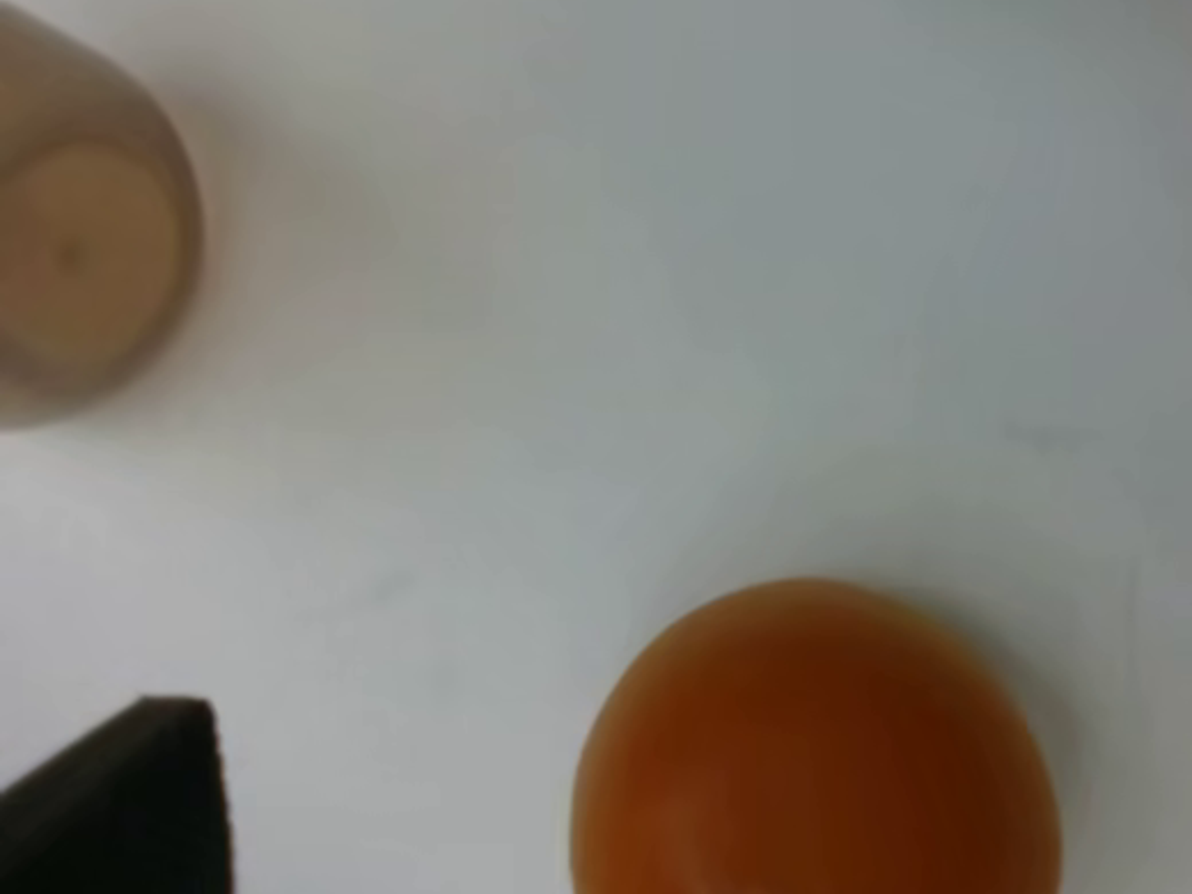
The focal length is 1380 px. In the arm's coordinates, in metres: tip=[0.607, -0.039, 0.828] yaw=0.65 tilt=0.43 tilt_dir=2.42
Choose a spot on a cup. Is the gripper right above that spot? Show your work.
Cup: pixel (81, 246)
Where the gripper would land: (812, 658)
Gap right in the image ≈ -0.102 m
Gap up in the image ≈ 0.057 m
Image right, in the arm's axes = (cos(yaw), sin(yaw)) = (cos(0.65), sin(0.65)) = (0.796, 0.605)
Image up, in the arm's axes = (-sin(yaw), cos(yaw)) = (-0.605, 0.796)
Move = gap right × image right + gap up × image up = -0.102 × (0.796, 0.605) + 0.057 × (-0.605, 0.796) = (-0.116, -0.016) m
Goal = tip + move = (0.607, -0.039) + (-0.116, -0.016) = (0.491, -0.055) m
Distance to move = √((-0.116)² + (-0.016)²) = 0.117 m
Lined up (within 0.02 m)? 0.117 ≥ 0.02, so no
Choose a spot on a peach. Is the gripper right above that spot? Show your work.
Peach: pixel (814, 769)
Where the gripper would land: (812, 658)
Gap right in the image ≈ 0.000 m
Gap up in the image ≈ -0.011 m
Image right, in the arm's axes = (cos(yaw), sin(yaw)) = (cos(0.65), sin(0.65)) = (0.796, 0.605)
Image up, in the arm's axes = (-sin(yaw), cos(yaw)) = (-0.605, 0.796)
Move = gap right × image right + gap up × image up = 0.000 × (0.796, 0.605) + (-0.011) × (-0.605, 0.796) = (0.007, -0.009) m
Goal = tip + move = (0.607, -0.039) + (0.007, -0.009) = (0.614, -0.048) m
Distance to move = √(0.007² + (-0.009)²) = 0.011 m
Lined up (within 0.02 m)? 0.011 < 0.02, so yes
